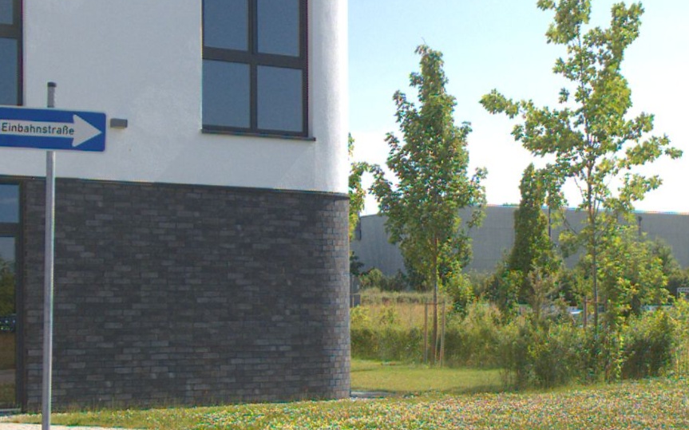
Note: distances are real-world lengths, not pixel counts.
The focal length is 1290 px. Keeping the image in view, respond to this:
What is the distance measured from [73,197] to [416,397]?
542cm

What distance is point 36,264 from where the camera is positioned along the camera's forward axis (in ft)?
54.4

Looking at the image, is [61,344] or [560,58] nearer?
[61,344]

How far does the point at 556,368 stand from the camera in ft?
63.5

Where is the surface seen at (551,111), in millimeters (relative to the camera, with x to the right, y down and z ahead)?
(3516, -1685, 21973)

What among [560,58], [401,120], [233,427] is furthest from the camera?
[401,120]

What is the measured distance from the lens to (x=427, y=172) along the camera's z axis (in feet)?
90.4

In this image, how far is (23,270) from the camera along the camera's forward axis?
16654 millimetres

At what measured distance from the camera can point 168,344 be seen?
17344 mm

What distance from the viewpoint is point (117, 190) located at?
17209 millimetres

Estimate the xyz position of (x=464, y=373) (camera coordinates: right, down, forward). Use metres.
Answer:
(2.27, 2.86, 24.19)

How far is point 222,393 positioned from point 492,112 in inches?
303

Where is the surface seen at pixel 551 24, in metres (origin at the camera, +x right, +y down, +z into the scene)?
(3.61, -3.15, 22.56)

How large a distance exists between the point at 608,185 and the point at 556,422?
9009mm

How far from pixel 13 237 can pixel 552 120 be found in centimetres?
955

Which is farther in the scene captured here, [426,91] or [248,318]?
[426,91]

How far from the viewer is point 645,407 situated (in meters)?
14.9

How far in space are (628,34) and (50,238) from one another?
10573 mm

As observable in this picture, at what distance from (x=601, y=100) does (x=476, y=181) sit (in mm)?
6375

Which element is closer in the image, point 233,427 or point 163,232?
point 233,427

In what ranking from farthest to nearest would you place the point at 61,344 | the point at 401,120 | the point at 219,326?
the point at 401,120 → the point at 219,326 → the point at 61,344

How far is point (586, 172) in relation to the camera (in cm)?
2183

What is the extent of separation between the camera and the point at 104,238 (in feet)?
56.0
